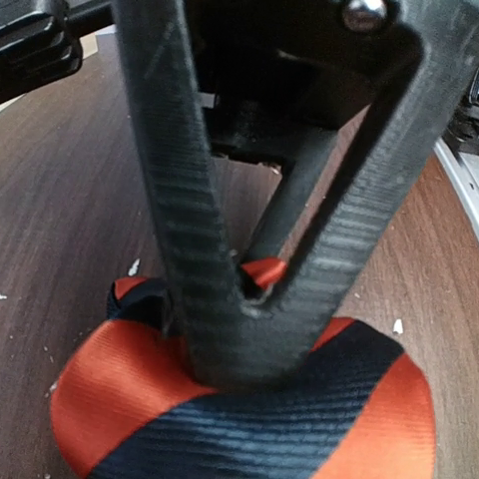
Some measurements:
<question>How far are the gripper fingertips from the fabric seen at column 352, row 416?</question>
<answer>~6.0 centimeters</answer>
